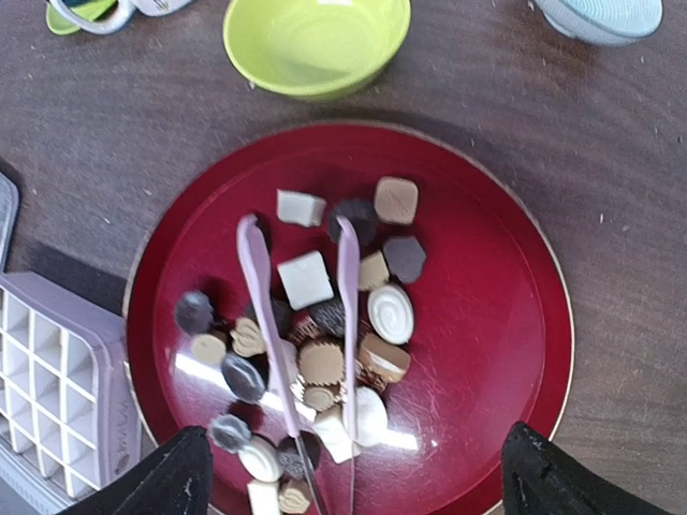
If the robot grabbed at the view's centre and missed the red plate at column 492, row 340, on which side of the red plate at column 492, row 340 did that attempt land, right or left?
left
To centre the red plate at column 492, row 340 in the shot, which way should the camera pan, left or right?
right
